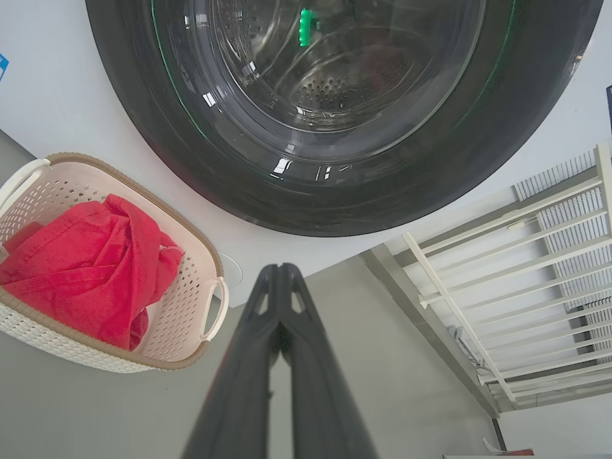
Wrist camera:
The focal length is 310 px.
What depth would a depth sensor at the camera report for the door seen at (x=342, y=191)? In inches, please. Just the number.
17.7
What depth would a depth sensor at the camera report for the surface at (x=139, y=412)? In inches, please. Just the number.
17.6
What depth would a depth sensor at the camera report for the surface at (x=152, y=347)? In inches, please. Just the number.
19.1
What depth would a depth sensor at the camera report for the surface at (x=214, y=109)? In inches, please. Just the number.
16.2
What depth would a depth sensor at the camera report for the surface at (x=65, y=235)? In inches, please. Just the number.
14.0
What depth would a depth sensor at the camera report for the surface at (x=463, y=50)? In inches, please. Just the number.
13.9
If I'm looking through this camera, how far away is the surface at (x=509, y=122)? In inches, please. Just the number.
14.0
